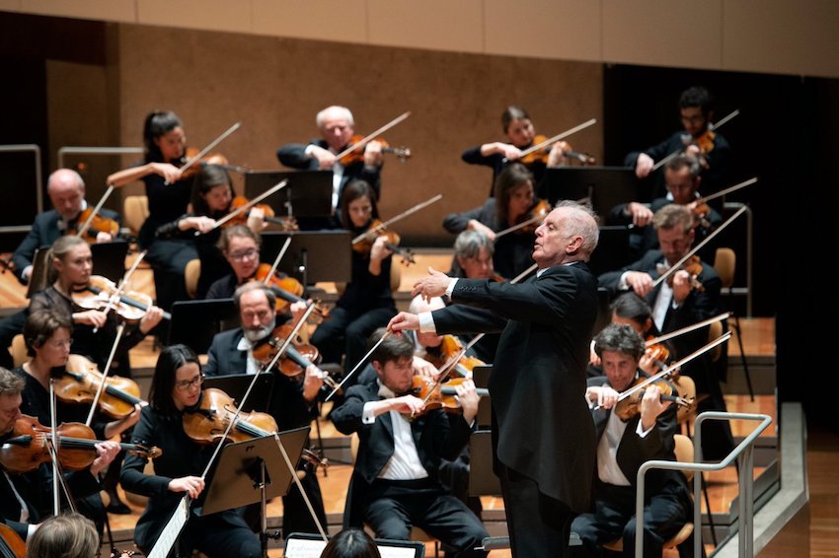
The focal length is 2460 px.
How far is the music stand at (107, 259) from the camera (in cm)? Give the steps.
Endpoints: (115, 241), (115, 283)
Actual span ~ 18.2 cm
Span in the image = 283 - 241 = 42 px
Depth = focal length * actual span / span in the image = 2460 * 18.2 / 42 = 1066.0 cm
